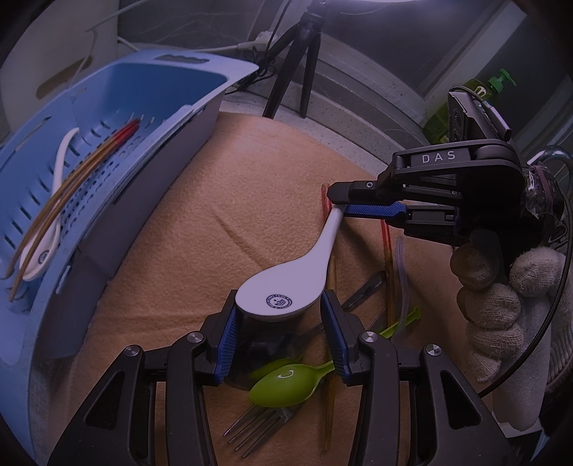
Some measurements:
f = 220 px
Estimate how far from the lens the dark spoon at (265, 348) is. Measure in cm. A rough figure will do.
12cm
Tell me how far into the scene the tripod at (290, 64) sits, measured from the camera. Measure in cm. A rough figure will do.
22cm
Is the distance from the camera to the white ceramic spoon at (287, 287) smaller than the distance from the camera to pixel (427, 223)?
yes
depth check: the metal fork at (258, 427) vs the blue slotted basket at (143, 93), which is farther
the blue slotted basket
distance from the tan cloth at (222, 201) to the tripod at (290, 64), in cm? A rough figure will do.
22cm
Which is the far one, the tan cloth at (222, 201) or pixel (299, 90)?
pixel (299, 90)
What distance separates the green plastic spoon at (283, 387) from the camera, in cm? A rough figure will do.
10cm
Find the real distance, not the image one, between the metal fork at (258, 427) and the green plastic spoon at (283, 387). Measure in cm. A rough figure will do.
4cm
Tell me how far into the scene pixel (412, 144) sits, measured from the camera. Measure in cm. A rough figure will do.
35cm
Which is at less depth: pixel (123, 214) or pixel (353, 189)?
pixel (123, 214)
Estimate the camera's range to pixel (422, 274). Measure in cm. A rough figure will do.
21cm
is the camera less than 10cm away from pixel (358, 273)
no
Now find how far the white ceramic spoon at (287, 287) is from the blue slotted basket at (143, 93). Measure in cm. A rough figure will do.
26cm
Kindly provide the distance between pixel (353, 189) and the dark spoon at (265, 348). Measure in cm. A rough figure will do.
13cm
